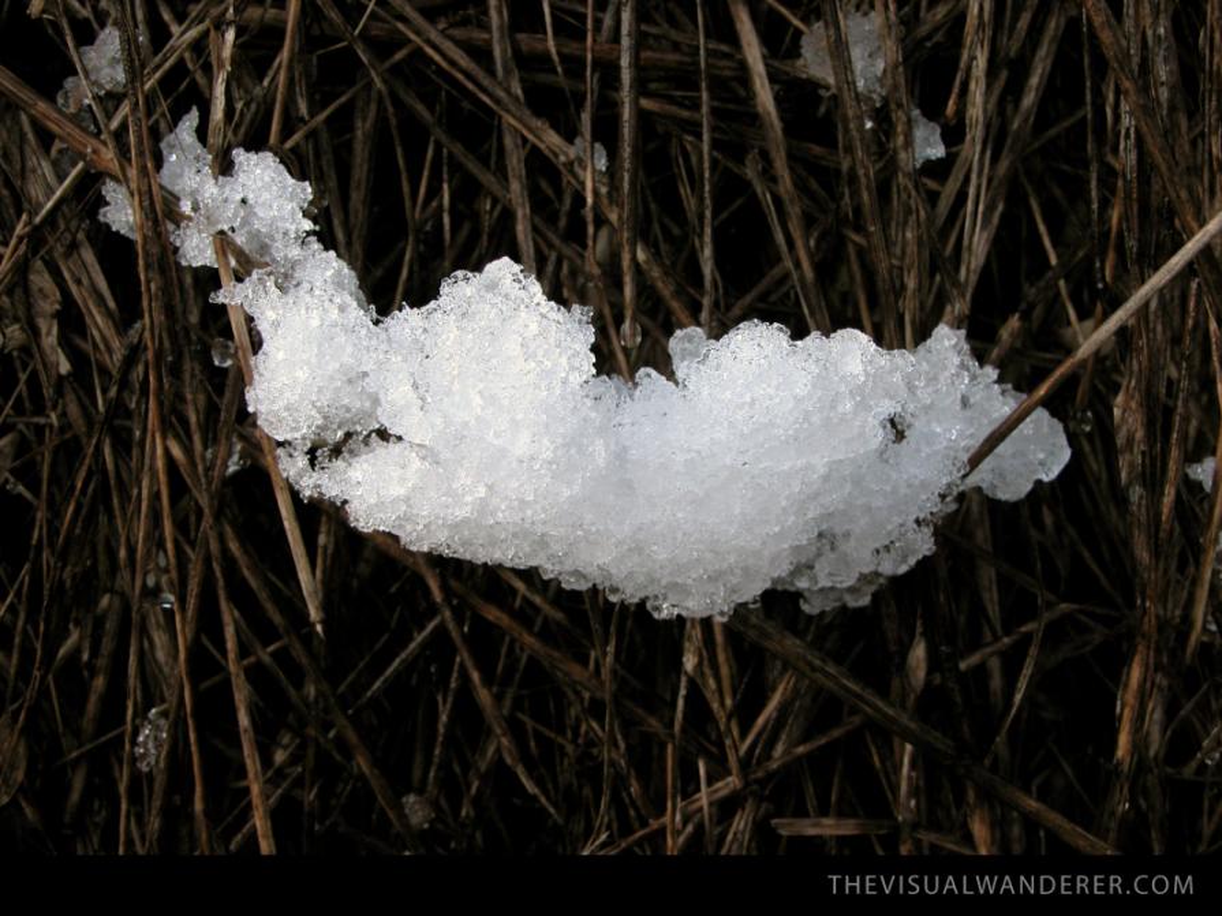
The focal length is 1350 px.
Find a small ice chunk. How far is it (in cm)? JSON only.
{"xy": [586, 440], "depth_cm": 17.5}
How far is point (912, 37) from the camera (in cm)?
19.7
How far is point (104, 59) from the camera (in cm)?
19.6
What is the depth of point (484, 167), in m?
0.200
